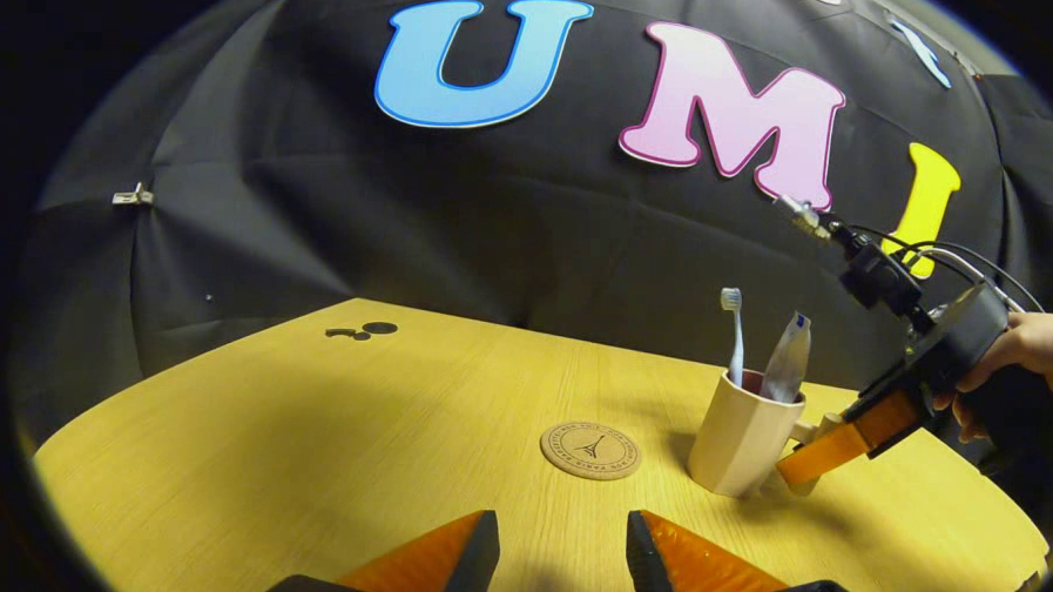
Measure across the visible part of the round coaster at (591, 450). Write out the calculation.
Real size ≈ 9.0 cm
Edge pixels: (540, 438), (640, 463)
Size in the image = √((640 − 540)² + (463 − 438)²) = 103 px
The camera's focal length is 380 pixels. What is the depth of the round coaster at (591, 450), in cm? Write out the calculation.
Depth = focal length × real size / size in the image = 380 × 9.0 / 103 = 33.2 cm
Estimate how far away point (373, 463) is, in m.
0.24
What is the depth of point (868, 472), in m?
0.31
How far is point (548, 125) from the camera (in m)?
0.43
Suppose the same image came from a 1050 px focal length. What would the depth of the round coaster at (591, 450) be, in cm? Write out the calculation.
Depth = focal length × real size / size in the image = 1050 × 9.0 / 103 = 91.7 cm
